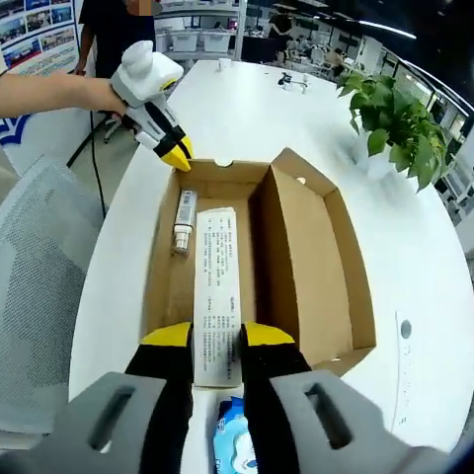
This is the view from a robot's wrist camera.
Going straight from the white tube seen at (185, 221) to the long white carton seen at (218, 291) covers 0.21 m.
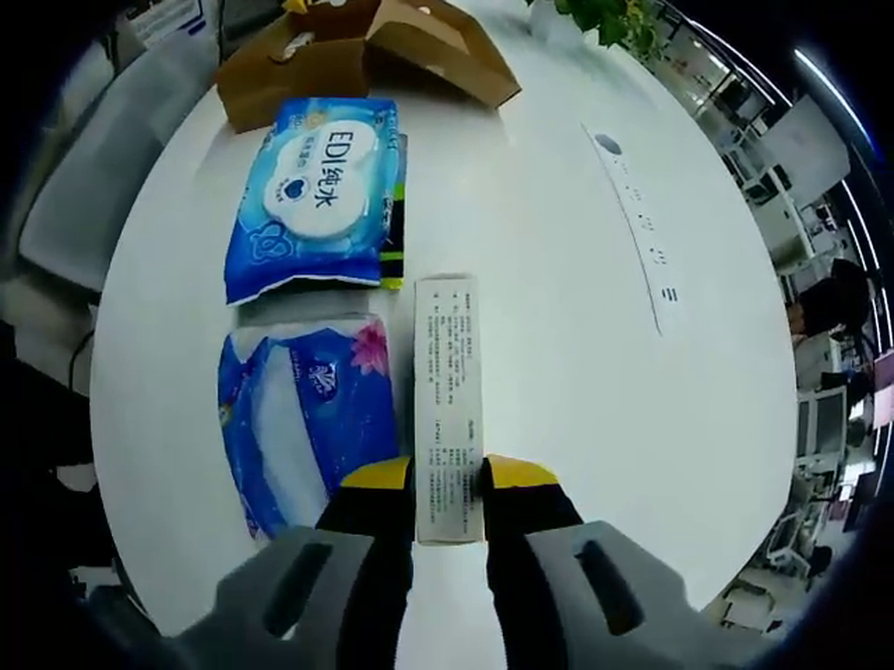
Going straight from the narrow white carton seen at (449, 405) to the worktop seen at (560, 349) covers 0.11 m.
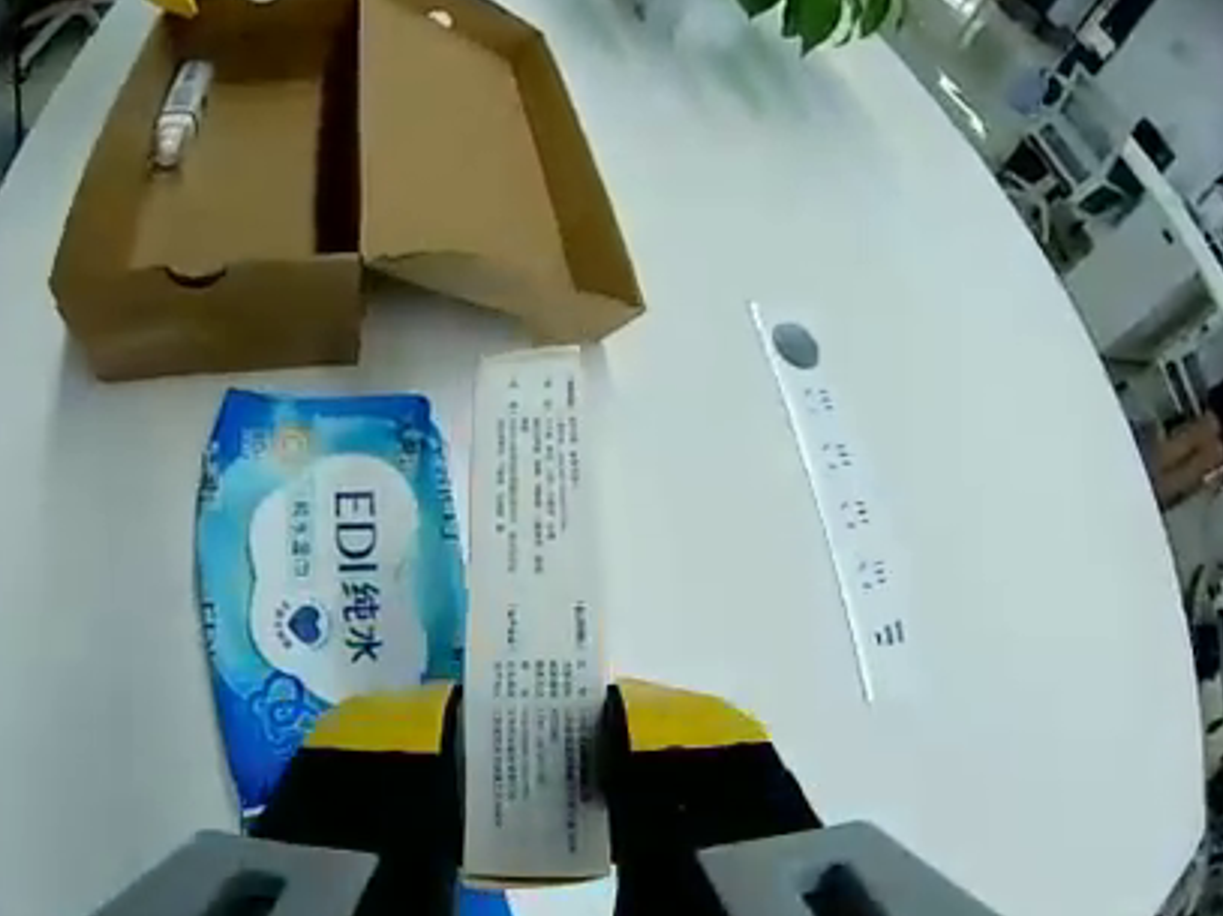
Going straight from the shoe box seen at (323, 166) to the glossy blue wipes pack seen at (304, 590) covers 0.30 m.
